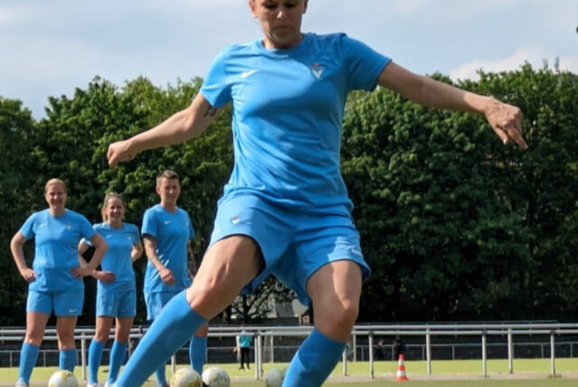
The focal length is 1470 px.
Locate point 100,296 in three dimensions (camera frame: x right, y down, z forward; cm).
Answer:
(-201, 110, 1578)

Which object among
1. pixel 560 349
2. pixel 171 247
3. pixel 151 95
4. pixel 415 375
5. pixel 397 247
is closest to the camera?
pixel 171 247

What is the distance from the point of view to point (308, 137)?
275 inches

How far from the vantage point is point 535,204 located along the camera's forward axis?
66900 millimetres

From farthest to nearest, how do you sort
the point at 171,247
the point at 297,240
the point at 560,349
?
the point at 560,349, the point at 171,247, the point at 297,240

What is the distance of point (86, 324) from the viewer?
59.1 metres

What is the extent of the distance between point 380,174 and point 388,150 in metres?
1.35

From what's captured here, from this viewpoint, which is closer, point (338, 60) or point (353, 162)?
point (338, 60)

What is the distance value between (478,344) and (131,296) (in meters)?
18.0

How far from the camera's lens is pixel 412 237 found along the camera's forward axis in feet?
200

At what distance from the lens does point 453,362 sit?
35923 millimetres

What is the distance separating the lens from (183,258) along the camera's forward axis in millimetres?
14915

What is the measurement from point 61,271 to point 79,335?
12.4 m

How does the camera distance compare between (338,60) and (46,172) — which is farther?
(46,172)

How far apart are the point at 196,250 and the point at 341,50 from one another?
57.3 metres

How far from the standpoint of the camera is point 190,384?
1532 centimetres

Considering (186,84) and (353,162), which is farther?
(186,84)

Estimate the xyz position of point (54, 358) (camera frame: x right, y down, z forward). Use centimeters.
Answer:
(-635, 448, 4016)

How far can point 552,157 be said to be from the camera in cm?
6600

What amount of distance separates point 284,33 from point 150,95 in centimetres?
6570

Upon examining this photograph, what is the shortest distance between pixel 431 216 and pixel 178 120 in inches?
2121

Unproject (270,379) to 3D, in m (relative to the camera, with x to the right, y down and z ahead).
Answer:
(-0.20, 2.04, 16.18)

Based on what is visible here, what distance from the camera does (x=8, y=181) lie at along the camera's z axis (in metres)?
60.3
